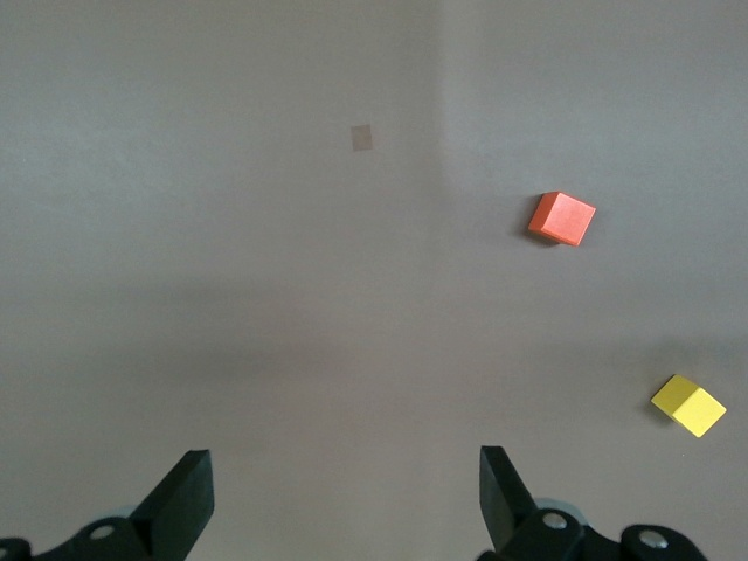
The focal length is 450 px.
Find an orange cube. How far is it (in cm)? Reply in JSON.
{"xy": [562, 216], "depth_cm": 51.9}
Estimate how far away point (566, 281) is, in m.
0.575
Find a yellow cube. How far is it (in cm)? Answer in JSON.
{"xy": [684, 402], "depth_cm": 55.6}
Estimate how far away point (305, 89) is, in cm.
53.6
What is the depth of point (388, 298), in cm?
57.8
